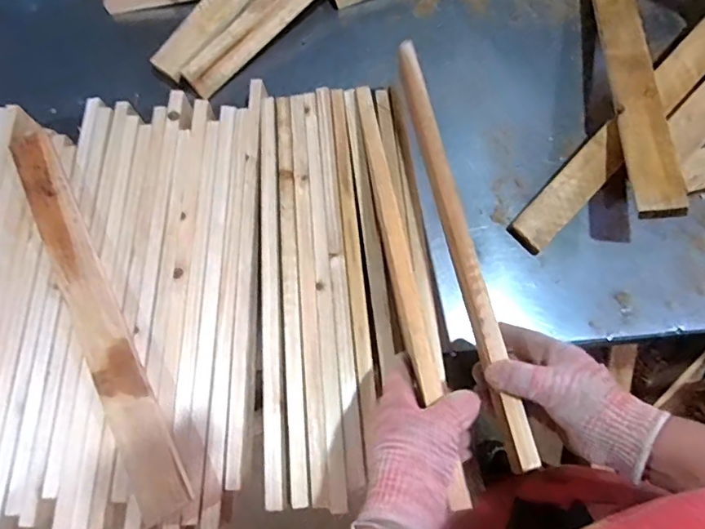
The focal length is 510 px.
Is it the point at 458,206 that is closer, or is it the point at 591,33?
the point at 458,206

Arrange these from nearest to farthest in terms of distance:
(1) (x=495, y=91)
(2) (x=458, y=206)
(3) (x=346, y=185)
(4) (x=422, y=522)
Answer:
(4) (x=422, y=522), (2) (x=458, y=206), (3) (x=346, y=185), (1) (x=495, y=91)

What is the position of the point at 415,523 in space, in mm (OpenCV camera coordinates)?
(45, 184, 362)

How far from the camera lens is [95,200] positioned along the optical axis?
636 millimetres

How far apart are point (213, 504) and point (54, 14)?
0.825 m

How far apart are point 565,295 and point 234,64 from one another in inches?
22.03

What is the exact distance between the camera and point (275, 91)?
74.5cm

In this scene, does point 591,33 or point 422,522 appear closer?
point 422,522

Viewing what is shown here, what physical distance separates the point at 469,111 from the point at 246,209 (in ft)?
1.141

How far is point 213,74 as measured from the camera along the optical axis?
729 millimetres

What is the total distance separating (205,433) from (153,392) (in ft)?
0.231

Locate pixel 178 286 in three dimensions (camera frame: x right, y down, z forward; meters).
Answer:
(-0.205, 0.025, 0.598)

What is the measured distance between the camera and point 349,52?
76.8 cm

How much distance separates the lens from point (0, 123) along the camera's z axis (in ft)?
2.235

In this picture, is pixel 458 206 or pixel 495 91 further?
pixel 495 91

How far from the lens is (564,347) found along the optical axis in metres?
0.472

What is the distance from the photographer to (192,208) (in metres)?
0.634

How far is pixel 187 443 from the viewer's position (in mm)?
535

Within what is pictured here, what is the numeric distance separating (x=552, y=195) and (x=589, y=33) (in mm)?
307

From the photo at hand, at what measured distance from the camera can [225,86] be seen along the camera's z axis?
0.748 metres

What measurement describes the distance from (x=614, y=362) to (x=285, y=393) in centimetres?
86.9

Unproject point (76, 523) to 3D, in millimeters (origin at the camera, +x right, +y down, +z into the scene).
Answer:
(-278, 261, 513)

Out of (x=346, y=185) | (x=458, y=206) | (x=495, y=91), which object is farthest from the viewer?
(x=495, y=91)
